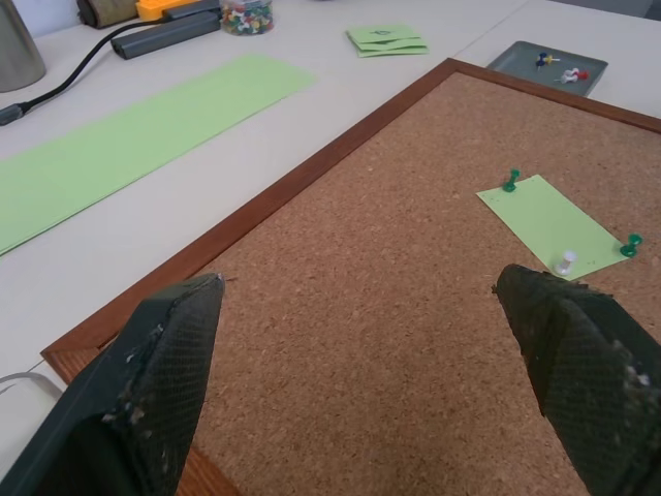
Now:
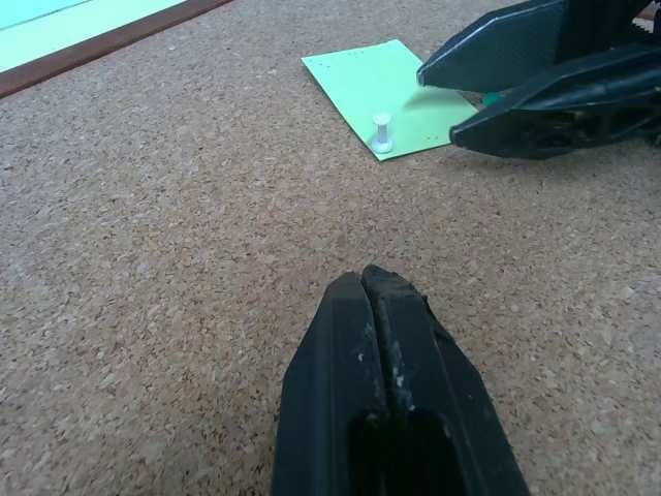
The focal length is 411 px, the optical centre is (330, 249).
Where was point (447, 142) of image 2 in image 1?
[602, 264]
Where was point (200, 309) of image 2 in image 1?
[489, 388]
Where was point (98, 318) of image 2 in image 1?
[429, 393]
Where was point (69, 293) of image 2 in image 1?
[402, 375]
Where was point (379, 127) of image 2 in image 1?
[565, 261]
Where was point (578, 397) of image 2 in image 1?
out of view
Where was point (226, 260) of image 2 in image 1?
[491, 354]
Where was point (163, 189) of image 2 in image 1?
[425, 298]
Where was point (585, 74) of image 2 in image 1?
out of view
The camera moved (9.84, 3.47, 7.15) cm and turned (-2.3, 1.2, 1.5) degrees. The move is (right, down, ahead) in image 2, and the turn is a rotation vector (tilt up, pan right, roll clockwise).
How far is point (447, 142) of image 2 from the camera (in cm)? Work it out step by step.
Same point in image 1: (602, 264)
Lens distortion: small
Corrected for the turn = (602, 264) rotated by (2.3, -1.2, -1.5) degrees = (590, 240)
Parallax in x = 590 − 447 = 143 px
Pixels from centre = 590 − 330 = 260 px
Depth = (focal length × move right − pixels from centre × move ahead) ÷ parallax = (411 × 9.84 − 260 × 7.15) ÷ 143 = (4044.24 − 1859) ÷ 143 = 2185.24 ÷ 143 = 15.3 cm
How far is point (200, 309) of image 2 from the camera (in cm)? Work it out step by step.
Same point in image 1: (489, 388)
Lens distortion: small
Corrected for the turn = (489, 388) rotated by (2.3, -1.2, -1.5) degrees = (481, 365)
Parallax in x = 481 − 200 = 281 px
Pixels from centre = 481 − 330 = 151 px
Depth = (focal length × move right − pixels from centre × move ahead) ÷ parallax = (411 × 9.84 − 151 × 7.15) ÷ 281 = (4044.24 − 1079.65) ÷ 281 = 2964.59 ÷ 281 = 10.6 cm
